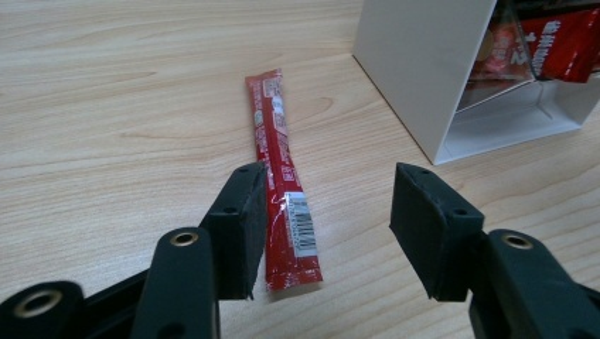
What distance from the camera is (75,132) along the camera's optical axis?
0.186 m

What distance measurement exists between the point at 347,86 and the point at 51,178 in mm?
198

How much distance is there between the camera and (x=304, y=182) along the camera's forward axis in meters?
0.180

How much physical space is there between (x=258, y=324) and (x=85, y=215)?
104mm

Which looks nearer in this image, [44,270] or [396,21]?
[44,270]

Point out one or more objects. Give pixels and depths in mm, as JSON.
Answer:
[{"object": "red stick sachet", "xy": [283, 191], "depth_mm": 159}]

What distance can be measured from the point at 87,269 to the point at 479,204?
0.210 m

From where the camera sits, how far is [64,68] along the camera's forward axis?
8.62 inches

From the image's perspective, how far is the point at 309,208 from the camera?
0.170m

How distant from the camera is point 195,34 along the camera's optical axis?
0.850 ft

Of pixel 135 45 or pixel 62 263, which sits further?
pixel 135 45

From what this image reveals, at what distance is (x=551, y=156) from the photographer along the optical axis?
212 mm

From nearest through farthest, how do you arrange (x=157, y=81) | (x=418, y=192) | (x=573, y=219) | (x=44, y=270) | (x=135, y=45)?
(x=418, y=192)
(x=44, y=270)
(x=573, y=219)
(x=157, y=81)
(x=135, y=45)

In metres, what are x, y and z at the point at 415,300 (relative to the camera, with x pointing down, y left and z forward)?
(0.062, -0.055, 0.146)

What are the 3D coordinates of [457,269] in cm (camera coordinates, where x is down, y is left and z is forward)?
(2.4, -3.8, 7.4)

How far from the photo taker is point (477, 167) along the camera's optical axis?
7.87 inches

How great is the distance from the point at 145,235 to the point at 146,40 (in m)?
0.175

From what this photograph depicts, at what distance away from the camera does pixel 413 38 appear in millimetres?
187
